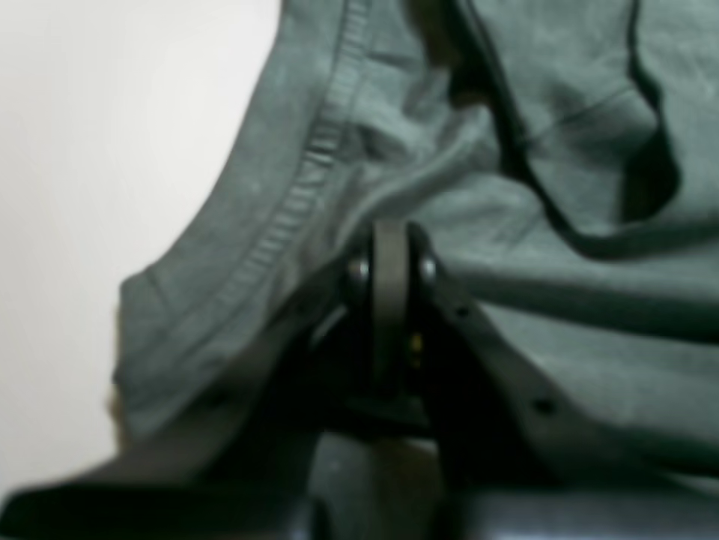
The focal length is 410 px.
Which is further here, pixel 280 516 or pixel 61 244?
pixel 61 244

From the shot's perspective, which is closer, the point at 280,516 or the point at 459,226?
the point at 280,516

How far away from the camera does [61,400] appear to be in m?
0.131

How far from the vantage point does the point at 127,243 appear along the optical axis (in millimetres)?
141

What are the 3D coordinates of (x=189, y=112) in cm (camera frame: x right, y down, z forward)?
(-6.1, -5.7, 15.1)

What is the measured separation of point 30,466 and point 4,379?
0.028 meters

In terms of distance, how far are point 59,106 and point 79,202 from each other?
3.9 cm

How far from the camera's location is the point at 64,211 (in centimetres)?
14.3

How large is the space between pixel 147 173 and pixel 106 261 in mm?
33

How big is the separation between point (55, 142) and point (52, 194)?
0.78 inches

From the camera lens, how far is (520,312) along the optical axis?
134mm

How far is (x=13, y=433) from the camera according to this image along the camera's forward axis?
0.130 meters

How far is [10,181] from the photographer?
0.480 feet

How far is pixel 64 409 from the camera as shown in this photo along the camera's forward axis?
0.131 m

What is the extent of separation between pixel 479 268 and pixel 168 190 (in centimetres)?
10.9

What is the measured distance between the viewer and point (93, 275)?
0.455 ft

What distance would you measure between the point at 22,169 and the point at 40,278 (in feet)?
0.134

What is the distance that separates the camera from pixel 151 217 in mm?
143

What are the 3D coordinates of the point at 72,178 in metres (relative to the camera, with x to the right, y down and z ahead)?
(-0.099, -0.031, 0.146)

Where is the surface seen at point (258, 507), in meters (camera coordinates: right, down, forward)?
(-0.010, 0.023, 0.039)
